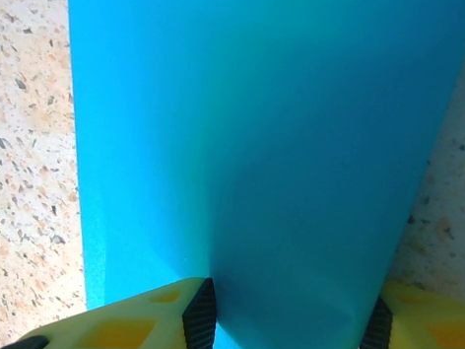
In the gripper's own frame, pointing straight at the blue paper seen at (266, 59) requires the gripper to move up.
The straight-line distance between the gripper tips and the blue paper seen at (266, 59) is 2.2 inches.
